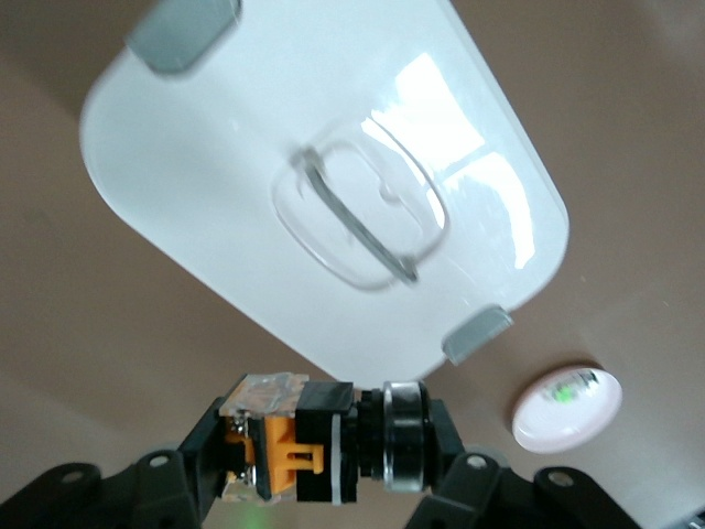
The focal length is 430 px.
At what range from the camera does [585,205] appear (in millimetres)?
508

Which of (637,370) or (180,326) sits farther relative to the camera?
(637,370)

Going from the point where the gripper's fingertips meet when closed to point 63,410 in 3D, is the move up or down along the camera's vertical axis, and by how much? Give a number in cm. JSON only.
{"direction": "down", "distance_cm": 11.0}

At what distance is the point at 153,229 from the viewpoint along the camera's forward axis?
0.903ft

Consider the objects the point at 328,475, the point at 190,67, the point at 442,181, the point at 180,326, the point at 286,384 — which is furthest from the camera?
the point at 180,326

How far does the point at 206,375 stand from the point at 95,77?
0.341 meters

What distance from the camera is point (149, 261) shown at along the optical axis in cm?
44.3

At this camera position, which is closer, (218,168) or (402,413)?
(402,413)

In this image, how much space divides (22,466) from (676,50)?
90.3 cm

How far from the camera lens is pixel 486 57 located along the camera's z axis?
1.330 ft

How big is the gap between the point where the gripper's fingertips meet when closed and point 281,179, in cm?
16.8

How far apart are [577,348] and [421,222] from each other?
45.6 cm

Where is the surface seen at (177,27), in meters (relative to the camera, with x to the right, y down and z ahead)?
(-0.093, -0.126, 0.221)

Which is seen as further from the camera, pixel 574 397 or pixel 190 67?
pixel 574 397

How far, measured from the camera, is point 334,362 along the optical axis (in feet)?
1.184

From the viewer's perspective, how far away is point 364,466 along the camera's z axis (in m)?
0.131

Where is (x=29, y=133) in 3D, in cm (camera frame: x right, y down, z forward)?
(-28.3, -11.7, 36.7)

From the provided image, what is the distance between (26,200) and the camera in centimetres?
39.2

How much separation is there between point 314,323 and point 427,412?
208 mm

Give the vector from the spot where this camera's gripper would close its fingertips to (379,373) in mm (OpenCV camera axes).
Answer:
(31, 29, 211)

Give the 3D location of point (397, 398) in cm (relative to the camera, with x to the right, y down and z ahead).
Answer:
(1.3, 4.2, 13.7)

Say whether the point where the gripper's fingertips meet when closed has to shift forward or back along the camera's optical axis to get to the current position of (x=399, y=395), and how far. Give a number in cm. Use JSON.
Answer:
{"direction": "back", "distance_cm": 2.6}

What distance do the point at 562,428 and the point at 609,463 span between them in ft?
0.685

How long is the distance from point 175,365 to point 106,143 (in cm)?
33.5

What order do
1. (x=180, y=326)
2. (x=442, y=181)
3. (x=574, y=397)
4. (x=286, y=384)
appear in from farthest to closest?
(x=574, y=397) > (x=180, y=326) > (x=442, y=181) > (x=286, y=384)

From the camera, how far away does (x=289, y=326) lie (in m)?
0.333

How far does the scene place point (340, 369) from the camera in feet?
1.204
